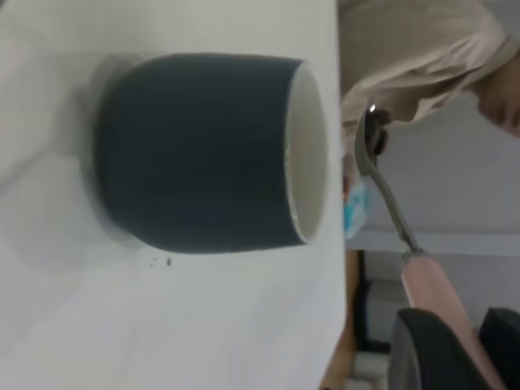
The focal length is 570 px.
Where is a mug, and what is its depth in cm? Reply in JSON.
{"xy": [210, 142], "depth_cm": 22.5}
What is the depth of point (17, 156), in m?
0.21
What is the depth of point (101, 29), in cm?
26.3
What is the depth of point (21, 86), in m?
0.22
